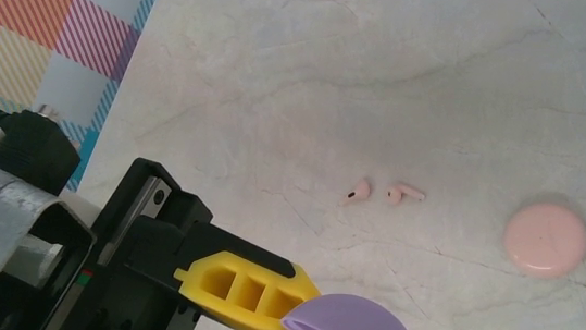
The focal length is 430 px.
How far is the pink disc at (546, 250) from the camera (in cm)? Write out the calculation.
Physical size ≈ 4.8 cm
Edges: (546, 204), (546, 277)
Size in pixels = 277 - 204 = 73 px
Depth = focal length · physical size / size in pixels = 430 · 4.8 / 73 = 28.3 cm
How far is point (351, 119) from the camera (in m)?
0.394
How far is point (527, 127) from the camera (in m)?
0.309
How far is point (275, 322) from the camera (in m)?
0.141
